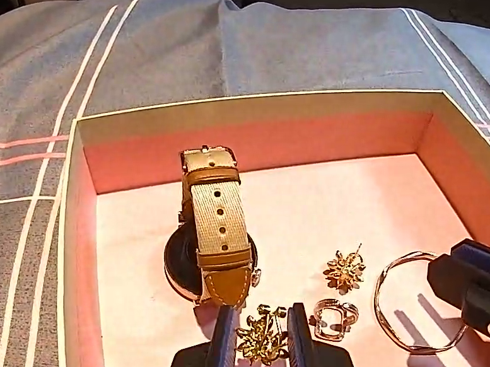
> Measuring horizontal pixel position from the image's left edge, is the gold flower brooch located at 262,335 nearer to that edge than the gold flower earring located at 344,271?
Yes
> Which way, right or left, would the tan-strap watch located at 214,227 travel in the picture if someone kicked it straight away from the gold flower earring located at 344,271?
Left
